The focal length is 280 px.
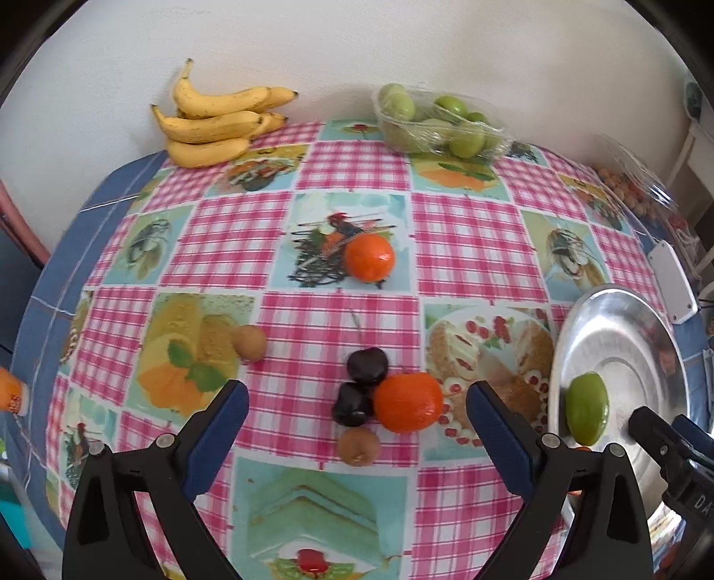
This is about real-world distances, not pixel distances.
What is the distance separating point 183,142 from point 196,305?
0.304 metres

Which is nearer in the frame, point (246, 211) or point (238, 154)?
point (246, 211)

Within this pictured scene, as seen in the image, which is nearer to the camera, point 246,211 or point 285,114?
point 246,211

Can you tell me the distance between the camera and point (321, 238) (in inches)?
9.54

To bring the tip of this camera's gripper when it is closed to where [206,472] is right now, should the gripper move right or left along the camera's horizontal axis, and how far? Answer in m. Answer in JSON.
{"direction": "left", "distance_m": 0.047}

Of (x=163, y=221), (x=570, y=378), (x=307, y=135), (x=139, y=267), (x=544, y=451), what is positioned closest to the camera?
(x=544, y=451)

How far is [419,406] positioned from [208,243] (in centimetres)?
24.6

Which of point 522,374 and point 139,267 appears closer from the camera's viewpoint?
point 522,374

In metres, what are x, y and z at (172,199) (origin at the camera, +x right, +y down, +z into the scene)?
(-0.250, -0.147, 0.293)

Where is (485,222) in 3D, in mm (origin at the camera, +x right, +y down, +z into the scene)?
(131, -85, 246)

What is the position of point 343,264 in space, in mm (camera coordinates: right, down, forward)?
(-10, -35, 227)

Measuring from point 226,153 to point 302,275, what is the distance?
252 mm

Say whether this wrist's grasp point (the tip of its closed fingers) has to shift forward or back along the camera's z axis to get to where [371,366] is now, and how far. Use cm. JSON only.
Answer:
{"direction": "forward", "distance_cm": 3.4}

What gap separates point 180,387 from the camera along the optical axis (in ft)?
0.586

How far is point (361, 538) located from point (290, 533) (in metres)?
0.046

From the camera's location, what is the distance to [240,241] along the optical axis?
0.246m

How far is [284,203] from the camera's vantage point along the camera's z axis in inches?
10.50

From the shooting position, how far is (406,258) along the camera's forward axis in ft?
0.745

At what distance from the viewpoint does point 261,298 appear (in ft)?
0.703

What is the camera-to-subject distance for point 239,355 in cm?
17.7

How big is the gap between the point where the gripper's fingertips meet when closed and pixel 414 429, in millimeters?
50

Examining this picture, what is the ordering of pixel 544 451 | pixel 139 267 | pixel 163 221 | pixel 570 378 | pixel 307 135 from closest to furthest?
pixel 544 451 < pixel 570 378 < pixel 139 267 < pixel 163 221 < pixel 307 135

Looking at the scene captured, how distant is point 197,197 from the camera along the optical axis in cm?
28.5

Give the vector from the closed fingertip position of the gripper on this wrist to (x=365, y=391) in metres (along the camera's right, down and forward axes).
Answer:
(0.006, 0.017, 0.030)

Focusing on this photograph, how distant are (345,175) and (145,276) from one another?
0.251m

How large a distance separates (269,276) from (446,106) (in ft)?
1.012

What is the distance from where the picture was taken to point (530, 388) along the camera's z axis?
6.66 inches
